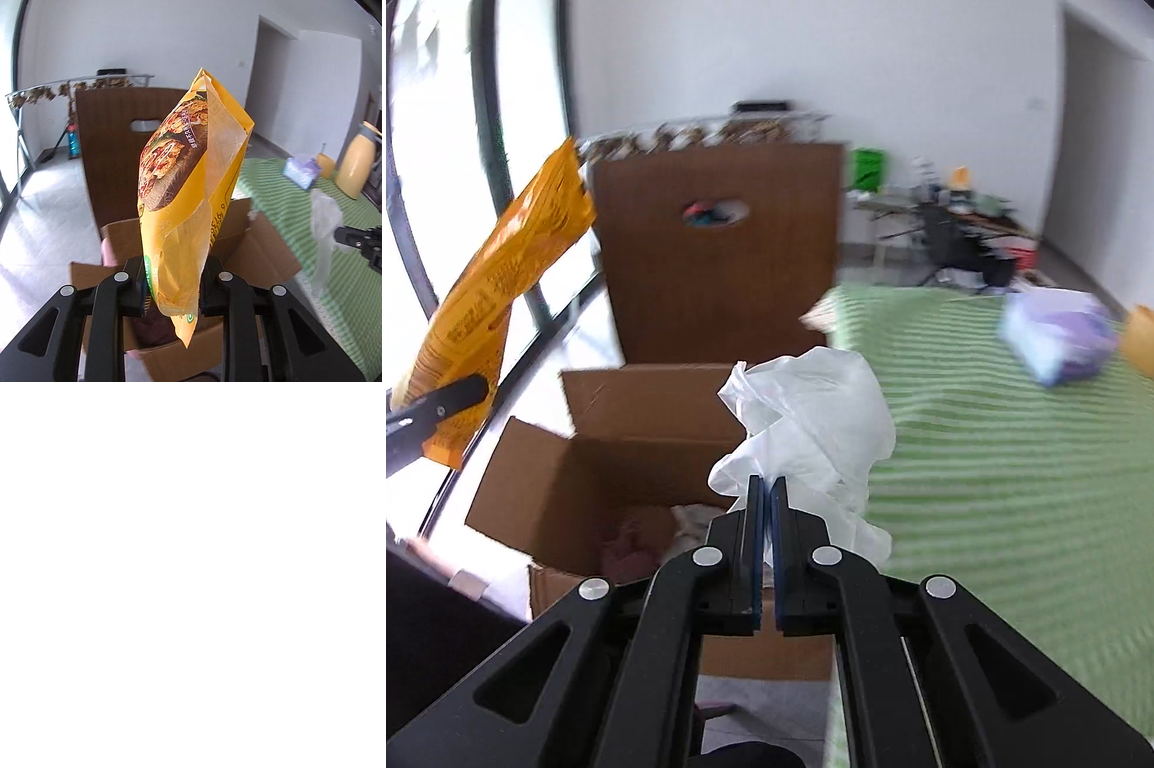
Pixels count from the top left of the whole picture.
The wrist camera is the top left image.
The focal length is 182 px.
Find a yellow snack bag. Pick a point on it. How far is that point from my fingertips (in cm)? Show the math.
Where the fingertips would meet: at (171, 244), depth ≈ 13.1 cm
Yellow snack bag: at (192, 177), depth ≈ 7.3 cm
Forward = object depth − fingertip depth = 7.3 − 13.1 = -5.8 cm
Right of the fingertips ≈ 0.9 cm
Down from the fingertips ≈ -4.3 cm
Straight-line distance = √(forward² + right² + down²) = √((-5.8)² + 0.9² + (-4.3)²) = 7.3 cm
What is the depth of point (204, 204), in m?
0.07
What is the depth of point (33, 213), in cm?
123.8
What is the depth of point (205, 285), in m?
0.07
